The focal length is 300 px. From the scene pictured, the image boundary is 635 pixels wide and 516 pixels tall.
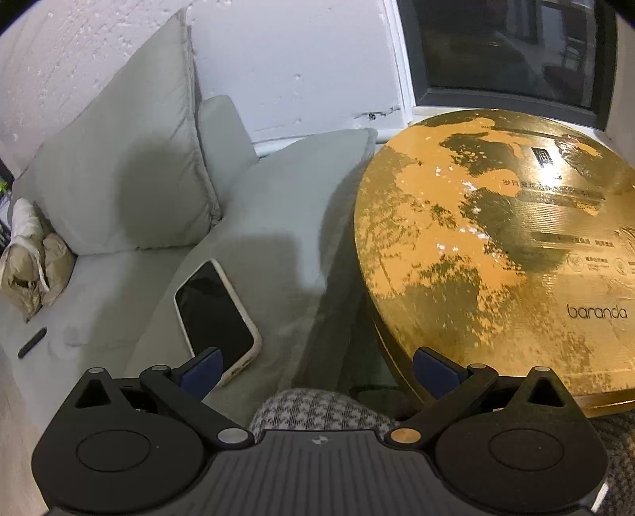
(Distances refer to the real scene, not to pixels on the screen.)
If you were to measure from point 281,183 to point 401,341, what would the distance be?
34.2cm

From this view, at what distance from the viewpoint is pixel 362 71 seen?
41.0 centimetres

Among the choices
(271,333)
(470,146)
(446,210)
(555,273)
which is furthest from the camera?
(271,333)

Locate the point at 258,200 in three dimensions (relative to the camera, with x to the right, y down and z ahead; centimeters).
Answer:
(-9.3, -11.7, 42.5)

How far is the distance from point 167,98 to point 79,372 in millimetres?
575

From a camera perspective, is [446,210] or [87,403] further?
[446,210]

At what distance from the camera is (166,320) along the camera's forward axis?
1.145 ft

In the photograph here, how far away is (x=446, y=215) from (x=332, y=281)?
154 millimetres

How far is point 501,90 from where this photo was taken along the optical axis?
0.443 m

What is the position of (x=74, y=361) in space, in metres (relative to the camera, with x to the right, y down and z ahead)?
(-0.561, 0.188, 0.477)

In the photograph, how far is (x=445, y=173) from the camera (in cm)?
21.8

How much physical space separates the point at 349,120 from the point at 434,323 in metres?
0.472

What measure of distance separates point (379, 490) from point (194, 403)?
5.4 centimetres

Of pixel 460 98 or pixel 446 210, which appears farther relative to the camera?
pixel 460 98

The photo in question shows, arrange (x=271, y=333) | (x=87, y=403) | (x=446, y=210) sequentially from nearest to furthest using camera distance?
(x=87, y=403), (x=446, y=210), (x=271, y=333)

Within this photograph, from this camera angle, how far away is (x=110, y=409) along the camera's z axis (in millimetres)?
59

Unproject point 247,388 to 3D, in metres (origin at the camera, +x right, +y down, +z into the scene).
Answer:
(-0.070, 0.105, 0.262)

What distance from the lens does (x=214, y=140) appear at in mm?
497

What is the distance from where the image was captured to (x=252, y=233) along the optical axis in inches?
14.99

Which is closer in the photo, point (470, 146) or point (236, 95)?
point (470, 146)

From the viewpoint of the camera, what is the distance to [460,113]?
10.59 inches

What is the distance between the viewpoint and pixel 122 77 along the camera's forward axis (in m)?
0.374

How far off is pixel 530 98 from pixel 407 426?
69.9 centimetres
